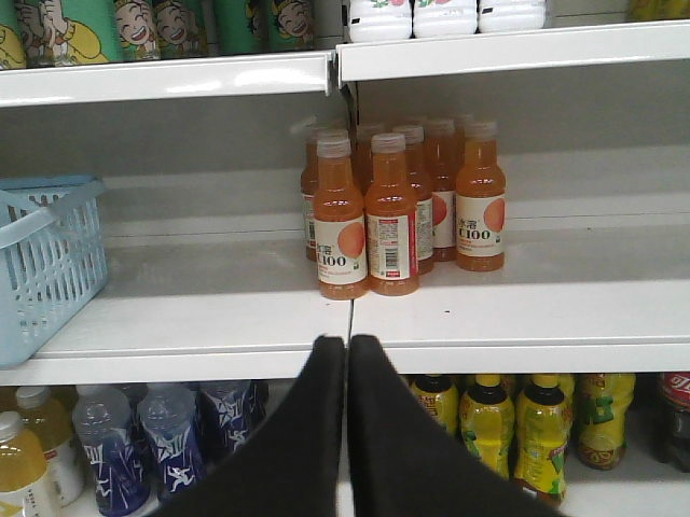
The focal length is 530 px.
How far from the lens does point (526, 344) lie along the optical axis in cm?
54.4

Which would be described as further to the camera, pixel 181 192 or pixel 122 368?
pixel 181 192

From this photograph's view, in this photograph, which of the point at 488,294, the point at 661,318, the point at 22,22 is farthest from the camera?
the point at 488,294

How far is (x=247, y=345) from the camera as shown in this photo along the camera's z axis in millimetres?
581

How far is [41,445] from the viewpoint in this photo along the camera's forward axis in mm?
705

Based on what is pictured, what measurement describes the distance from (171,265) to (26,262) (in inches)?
10.11

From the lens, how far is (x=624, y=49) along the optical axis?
0.434 meters

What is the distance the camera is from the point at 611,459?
0.742 meters

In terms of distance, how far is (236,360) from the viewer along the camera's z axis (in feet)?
1.878

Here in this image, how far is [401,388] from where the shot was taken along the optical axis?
92mm

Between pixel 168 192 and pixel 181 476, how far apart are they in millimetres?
434

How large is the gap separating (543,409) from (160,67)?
565mm

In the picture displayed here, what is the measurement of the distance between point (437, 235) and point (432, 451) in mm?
682

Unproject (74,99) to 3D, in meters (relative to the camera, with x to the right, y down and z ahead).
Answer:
(-0.236, -0.126, 0.472)

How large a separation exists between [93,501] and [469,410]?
1.801ft

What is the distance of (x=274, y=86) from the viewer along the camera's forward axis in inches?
18.40

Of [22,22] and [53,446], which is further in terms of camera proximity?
[53,446]

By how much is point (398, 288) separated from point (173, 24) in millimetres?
425

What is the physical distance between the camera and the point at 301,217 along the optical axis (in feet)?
2.882

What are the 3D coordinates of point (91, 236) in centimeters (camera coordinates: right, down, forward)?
(-33.0, -0.8, 70.4)

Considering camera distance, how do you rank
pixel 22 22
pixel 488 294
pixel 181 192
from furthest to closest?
pixel 181 192
pixel 488 294
pixel 22 22

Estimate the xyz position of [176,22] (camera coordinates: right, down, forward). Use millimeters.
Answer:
(-203, -270, 655)

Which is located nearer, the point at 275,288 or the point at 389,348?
the point at 389,348
